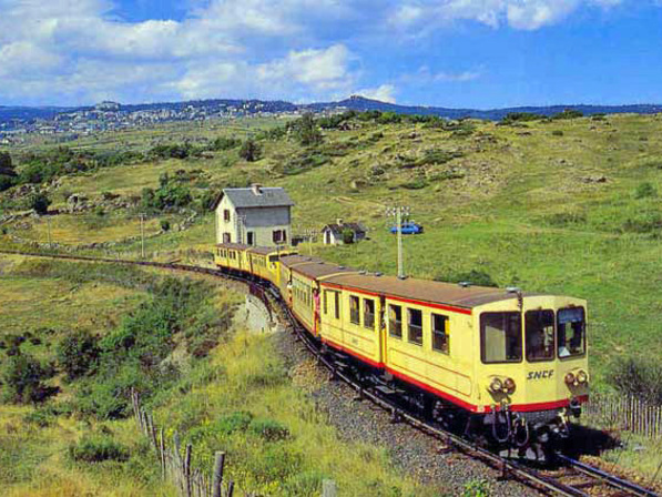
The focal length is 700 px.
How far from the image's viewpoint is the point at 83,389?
34779 millimetres

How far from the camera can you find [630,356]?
2404 centimetres

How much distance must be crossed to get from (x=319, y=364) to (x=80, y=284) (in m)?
46.7

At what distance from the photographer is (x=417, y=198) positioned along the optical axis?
78.9 m

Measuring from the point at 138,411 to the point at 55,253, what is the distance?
63634 millimetres

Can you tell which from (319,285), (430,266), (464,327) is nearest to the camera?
(464,327)

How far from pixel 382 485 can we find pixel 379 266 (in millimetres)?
37363

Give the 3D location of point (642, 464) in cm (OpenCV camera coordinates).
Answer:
(570, 394, 1273)

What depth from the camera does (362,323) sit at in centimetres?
1829

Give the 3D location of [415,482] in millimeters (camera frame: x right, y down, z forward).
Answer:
(1466, 4060, 12121)

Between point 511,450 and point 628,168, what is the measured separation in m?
74.1

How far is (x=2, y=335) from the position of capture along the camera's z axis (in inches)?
1881

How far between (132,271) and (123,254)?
15822 mm

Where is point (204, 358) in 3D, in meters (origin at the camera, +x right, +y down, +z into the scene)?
(-5.57, 4.87, 30.75)

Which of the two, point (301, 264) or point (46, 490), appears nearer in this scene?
point (46, 490)

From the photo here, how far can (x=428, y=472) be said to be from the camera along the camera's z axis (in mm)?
12839

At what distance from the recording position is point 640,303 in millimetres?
32684

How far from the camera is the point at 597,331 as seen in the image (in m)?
29.1

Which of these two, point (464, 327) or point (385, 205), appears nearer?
point (464, 327)

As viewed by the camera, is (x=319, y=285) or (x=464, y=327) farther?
(x=319, y=285)

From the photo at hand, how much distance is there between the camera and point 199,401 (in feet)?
66.2

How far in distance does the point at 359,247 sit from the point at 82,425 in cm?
3721

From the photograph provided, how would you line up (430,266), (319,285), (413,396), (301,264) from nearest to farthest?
(413,396), (319,285), (301,264), (430,266)
